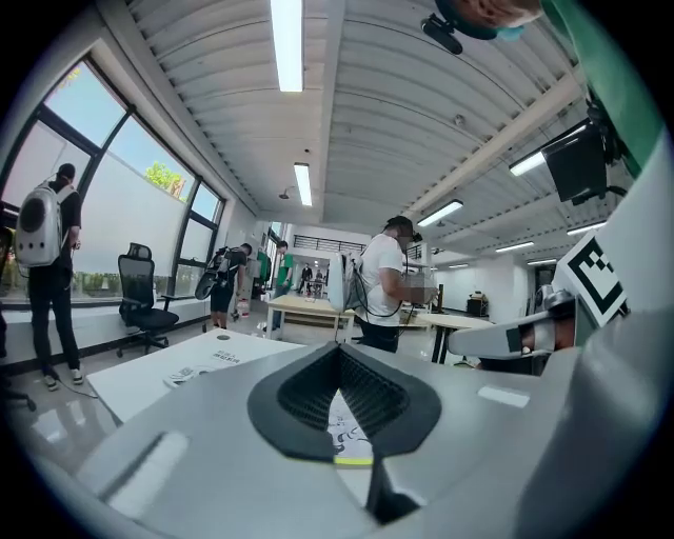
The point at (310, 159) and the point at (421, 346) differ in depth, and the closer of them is the point at (310, 159).
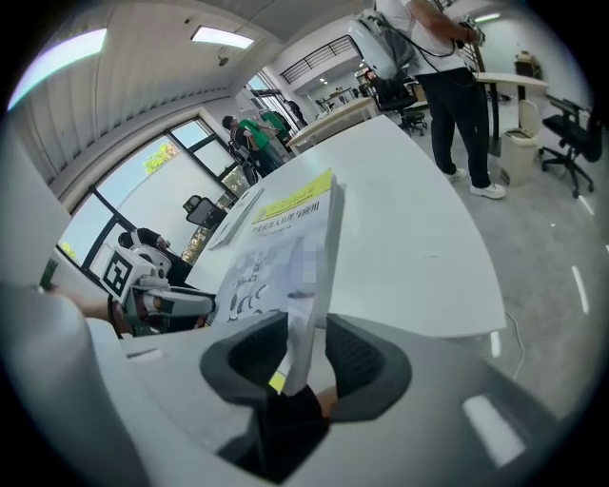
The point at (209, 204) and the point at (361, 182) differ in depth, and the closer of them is the point at (361, 182).
